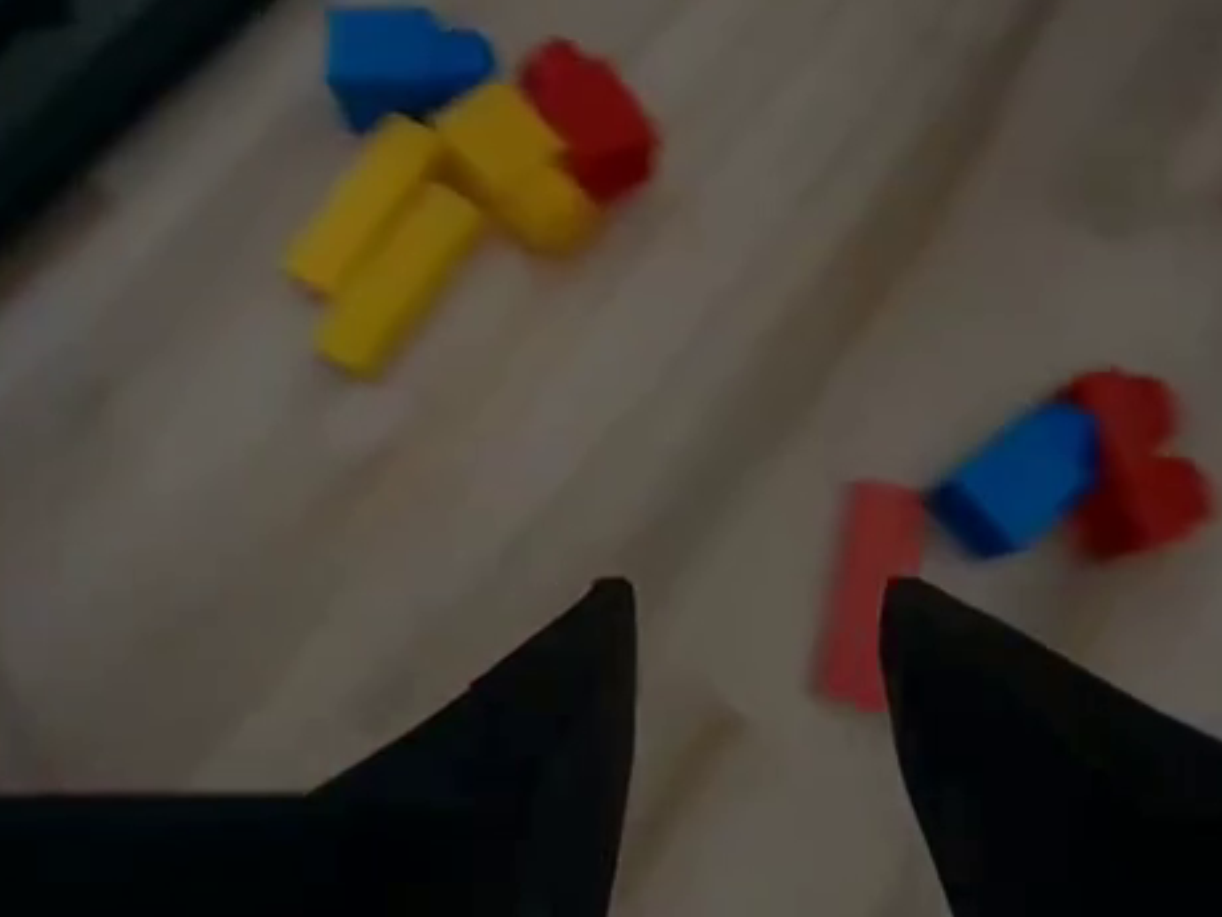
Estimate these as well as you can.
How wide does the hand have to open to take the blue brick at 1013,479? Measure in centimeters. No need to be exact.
Roughly 4 centimeters.
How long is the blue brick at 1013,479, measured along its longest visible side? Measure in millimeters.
Roughly 63 millimeters.
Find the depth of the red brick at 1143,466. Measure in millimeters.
Roughly 289 millimeters.
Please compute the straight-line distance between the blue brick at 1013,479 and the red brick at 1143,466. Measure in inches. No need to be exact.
Roughly 2 inches.
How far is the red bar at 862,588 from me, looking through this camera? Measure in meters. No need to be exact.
Roughly 0.29 meters.
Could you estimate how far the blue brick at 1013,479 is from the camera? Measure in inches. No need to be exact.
Roughly 11 inches.
